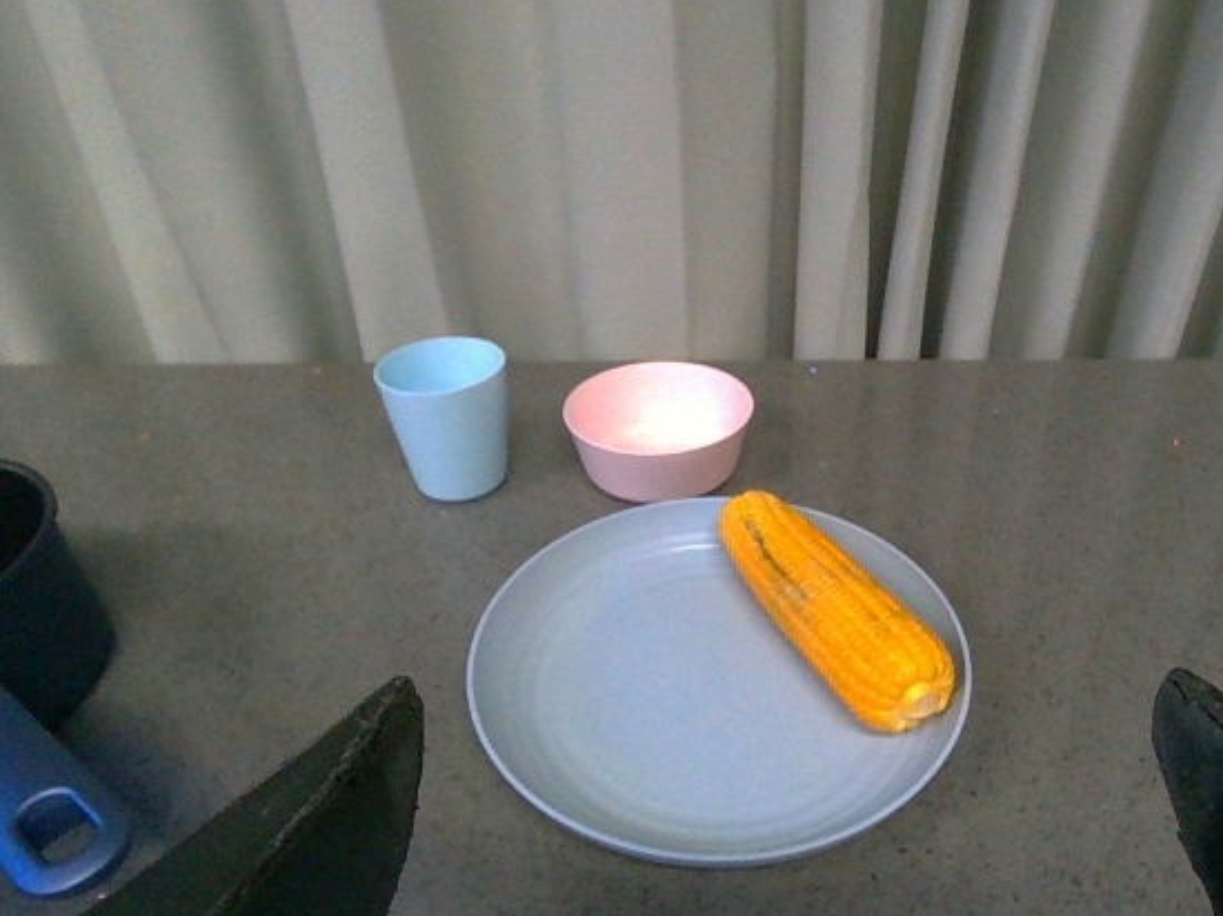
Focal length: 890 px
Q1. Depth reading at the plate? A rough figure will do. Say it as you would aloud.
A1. Four hundred seven millimetres

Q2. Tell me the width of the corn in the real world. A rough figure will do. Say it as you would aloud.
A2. Forty-seven millimetres

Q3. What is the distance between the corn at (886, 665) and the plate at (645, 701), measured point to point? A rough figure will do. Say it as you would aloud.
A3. One hundred twelve millimetres

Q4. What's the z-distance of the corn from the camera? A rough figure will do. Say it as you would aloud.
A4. Three hundred seventy-one millimetres

